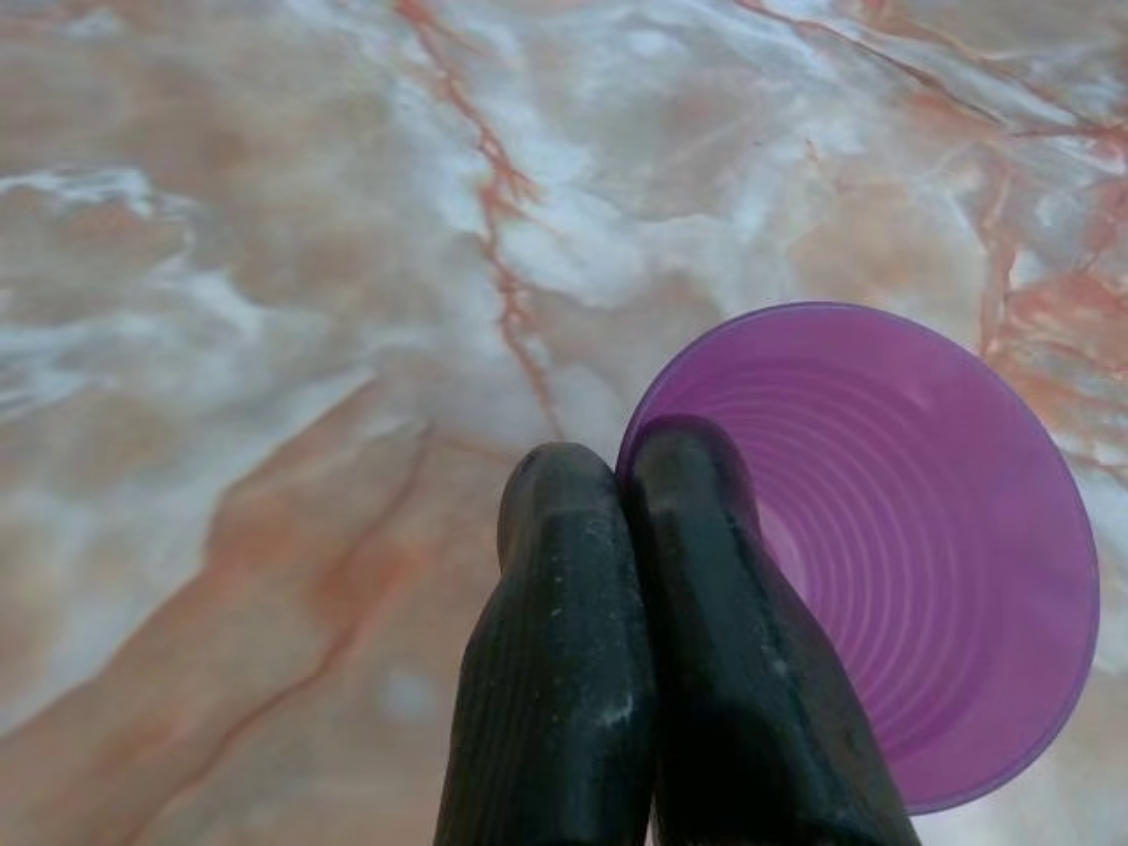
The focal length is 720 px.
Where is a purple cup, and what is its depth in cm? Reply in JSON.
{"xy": [926, 524], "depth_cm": 13.3}
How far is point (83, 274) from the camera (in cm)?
21.3
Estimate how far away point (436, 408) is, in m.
0.206
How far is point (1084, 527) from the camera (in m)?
0.110
